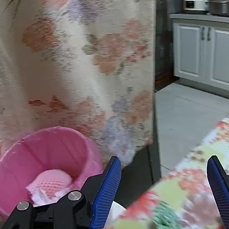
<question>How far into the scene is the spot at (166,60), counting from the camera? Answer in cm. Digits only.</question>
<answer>202.5</answer>
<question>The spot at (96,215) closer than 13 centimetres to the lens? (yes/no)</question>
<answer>yes</answer>
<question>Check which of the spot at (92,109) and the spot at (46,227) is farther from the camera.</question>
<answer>spot at (92,109)</answer>
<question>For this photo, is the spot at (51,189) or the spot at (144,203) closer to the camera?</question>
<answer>spot at (144,203)</answer>
